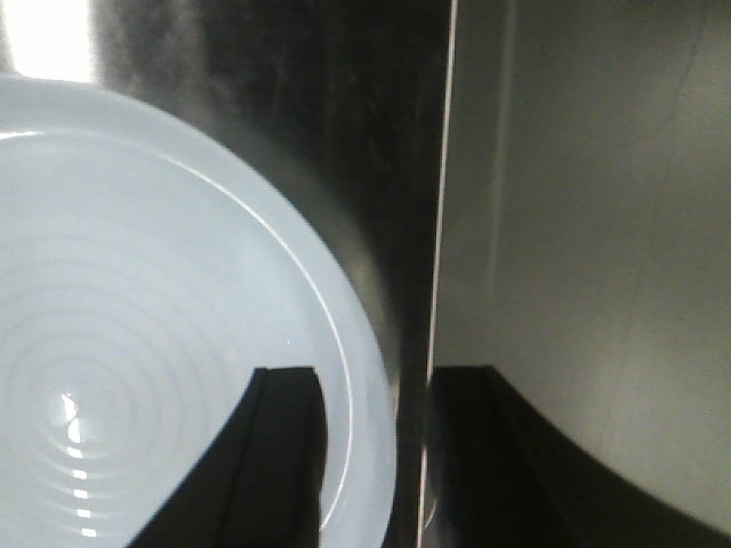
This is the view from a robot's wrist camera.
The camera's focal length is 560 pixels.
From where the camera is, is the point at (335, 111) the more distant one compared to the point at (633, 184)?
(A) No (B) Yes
A
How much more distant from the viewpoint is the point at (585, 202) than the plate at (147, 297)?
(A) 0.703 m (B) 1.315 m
A
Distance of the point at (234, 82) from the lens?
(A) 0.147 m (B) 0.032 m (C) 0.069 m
A
